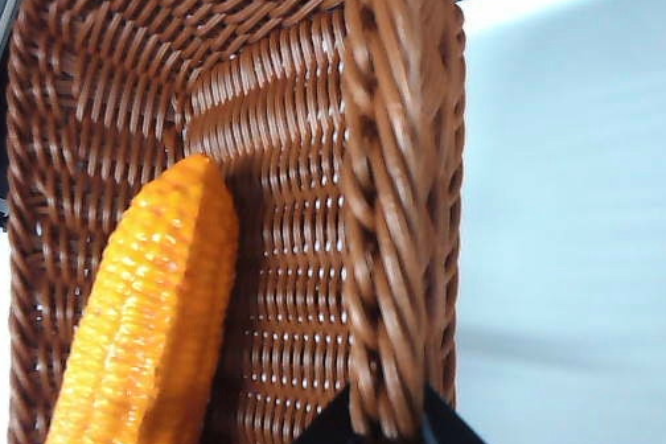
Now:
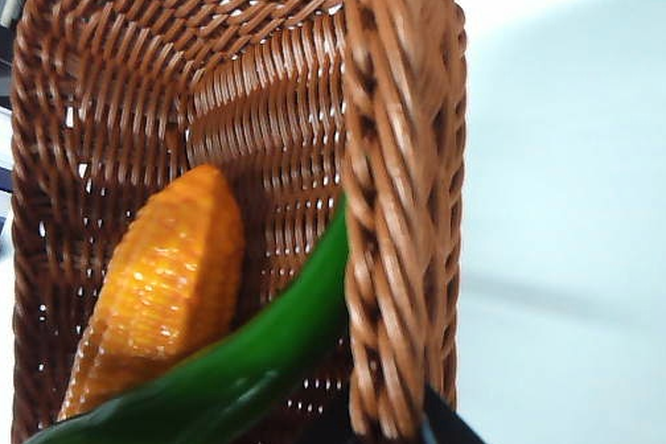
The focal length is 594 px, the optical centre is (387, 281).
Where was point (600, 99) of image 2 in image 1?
[473, 195]
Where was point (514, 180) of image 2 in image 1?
hidden
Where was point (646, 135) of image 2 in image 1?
[509, 224]
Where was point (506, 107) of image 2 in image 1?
hidden
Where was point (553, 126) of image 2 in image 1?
hidden
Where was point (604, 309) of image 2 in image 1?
[485, 376]
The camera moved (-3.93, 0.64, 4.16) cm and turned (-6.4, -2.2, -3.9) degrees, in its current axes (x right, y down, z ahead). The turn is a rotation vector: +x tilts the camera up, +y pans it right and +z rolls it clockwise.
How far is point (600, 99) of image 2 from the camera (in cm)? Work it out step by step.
Same point in image 1: (473, 195)
Lens distortion: small
With the camera's turn undone = (473, 195) rotated by (6.4, 2.2, 3.9) degrees = (507, 132)
Disparity in x = 507 - 600 = -93 px
Pixels from centre = 507 - 387 = 120 px
Depth = (focal length * move right - pixels from centre * move ahead) / disparity = (594 * (-3.93) - 120 * 4.16) / (-93) = (-2334.42 - 499.2) / (-93) = -2833.62 / (-93) = 30.5 cm
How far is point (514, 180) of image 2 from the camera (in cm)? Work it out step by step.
Same point in image 1: hidden, so can't triangulate
Estimated depth ~ 32.9 cm
